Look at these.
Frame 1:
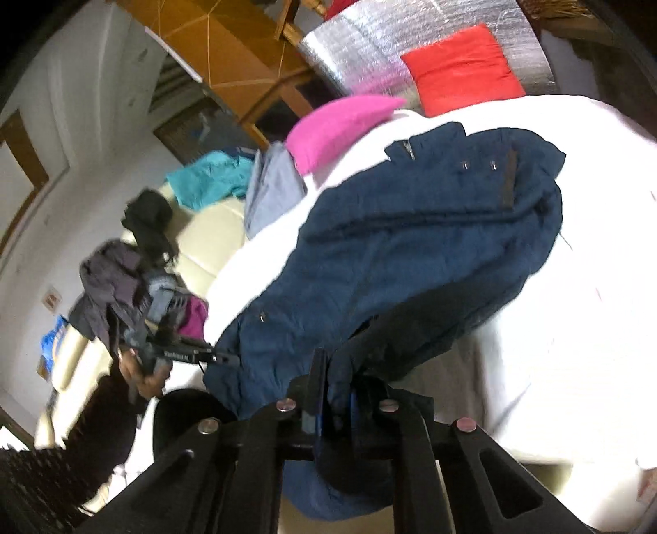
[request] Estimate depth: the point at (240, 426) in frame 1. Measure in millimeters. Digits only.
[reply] 72
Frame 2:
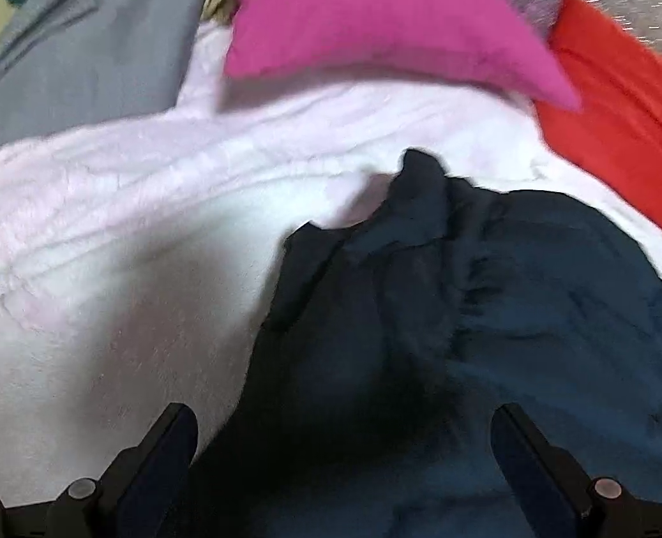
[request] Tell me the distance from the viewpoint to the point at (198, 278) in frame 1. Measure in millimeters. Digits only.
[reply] 814
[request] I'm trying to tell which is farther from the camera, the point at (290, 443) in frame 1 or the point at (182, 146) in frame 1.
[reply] point at (182, 146) in frame 1
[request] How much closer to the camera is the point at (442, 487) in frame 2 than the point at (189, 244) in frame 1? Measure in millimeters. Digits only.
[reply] 686
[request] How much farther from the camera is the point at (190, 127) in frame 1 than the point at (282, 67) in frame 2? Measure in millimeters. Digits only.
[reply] 3046
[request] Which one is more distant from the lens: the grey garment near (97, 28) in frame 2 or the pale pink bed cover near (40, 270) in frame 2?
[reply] grey garment
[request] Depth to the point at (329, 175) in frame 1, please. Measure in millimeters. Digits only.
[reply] 765
